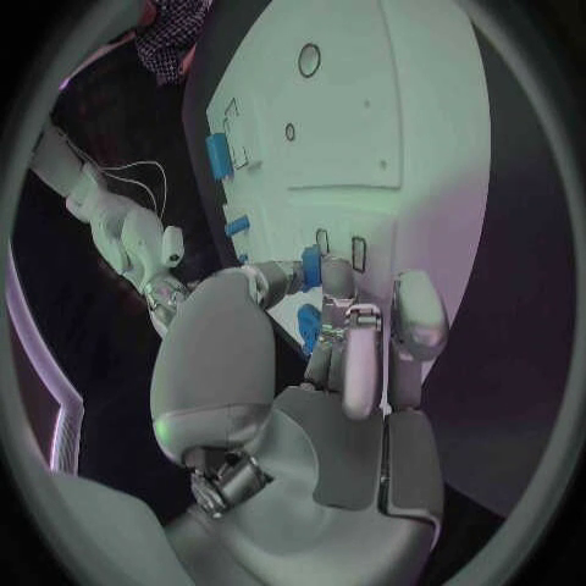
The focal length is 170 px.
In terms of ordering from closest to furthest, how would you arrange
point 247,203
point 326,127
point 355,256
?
point 326,127
point 355,256
point 247,203

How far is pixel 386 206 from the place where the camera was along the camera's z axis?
9.3cm

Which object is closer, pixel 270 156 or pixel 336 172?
pixel 336 172

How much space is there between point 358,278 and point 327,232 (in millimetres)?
41

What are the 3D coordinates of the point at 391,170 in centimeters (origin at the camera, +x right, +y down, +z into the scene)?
(5.5, -5.8, 7.7)

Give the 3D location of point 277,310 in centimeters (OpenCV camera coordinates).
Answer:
(-4.0, 2.8, 33.6)

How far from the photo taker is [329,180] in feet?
0.367

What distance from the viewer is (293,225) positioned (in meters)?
0.173

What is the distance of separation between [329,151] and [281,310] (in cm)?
25.1

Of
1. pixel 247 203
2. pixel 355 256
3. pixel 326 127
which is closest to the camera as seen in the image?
pixel 326 127

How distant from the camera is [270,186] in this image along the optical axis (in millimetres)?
177

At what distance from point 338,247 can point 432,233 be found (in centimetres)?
7.5

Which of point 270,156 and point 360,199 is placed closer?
point 360,199

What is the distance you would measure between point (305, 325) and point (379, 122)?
19.9 centimetres

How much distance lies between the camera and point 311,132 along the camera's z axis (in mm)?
102

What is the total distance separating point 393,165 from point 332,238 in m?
0.071

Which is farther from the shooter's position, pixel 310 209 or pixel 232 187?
pixel 232 187

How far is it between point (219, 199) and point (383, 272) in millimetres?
389

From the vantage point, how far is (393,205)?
89 millimetres

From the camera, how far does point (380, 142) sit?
0.241ft

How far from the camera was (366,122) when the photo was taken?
0.073 meters

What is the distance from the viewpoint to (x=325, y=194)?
0.126 metres

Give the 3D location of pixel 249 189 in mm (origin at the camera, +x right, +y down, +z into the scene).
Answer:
(-70, -122, 217)
